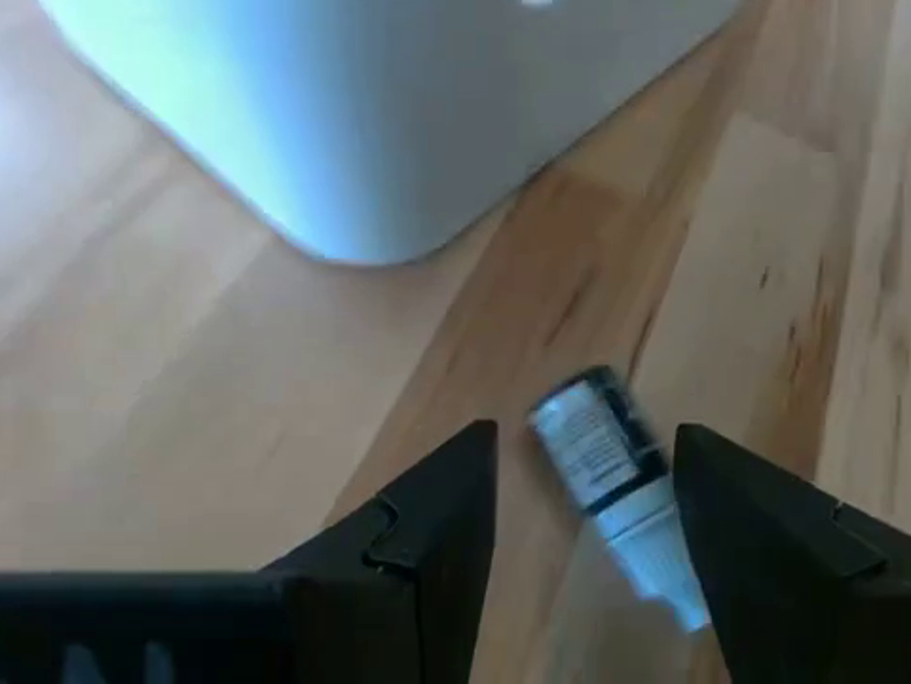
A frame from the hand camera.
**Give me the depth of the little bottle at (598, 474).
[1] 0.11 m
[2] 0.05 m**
1

